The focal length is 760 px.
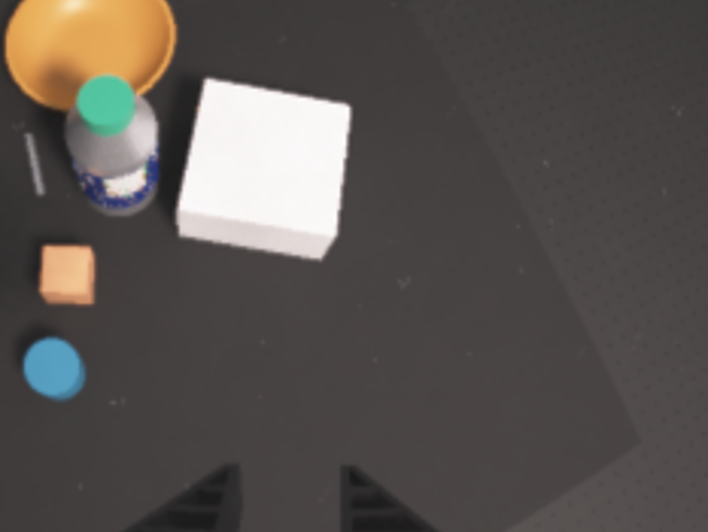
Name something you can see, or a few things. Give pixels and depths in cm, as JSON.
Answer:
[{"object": "cylinder", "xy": [53, 369], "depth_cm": 40.4}, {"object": "bottle", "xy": [113, 147], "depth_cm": 38.5}, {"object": "box", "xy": [265, 171], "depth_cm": 44.1}, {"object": "bowl", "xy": [89, 34], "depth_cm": 48.9}, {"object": "cube", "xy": [68, 275], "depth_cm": 41.9}]

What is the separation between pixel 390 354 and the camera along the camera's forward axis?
0.48m

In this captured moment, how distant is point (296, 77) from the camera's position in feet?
1.70

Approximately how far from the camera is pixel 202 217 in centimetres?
43.3

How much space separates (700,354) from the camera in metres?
0.53

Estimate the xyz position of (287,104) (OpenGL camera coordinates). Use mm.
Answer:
(-41, 99, -456)

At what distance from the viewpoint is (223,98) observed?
1.470 feet

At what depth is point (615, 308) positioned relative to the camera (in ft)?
1.72

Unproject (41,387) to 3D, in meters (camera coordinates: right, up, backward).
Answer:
(-0.176, -0.071, -0.400)

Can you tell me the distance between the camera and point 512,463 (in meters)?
0.47

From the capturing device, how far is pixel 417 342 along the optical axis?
1.589 ft
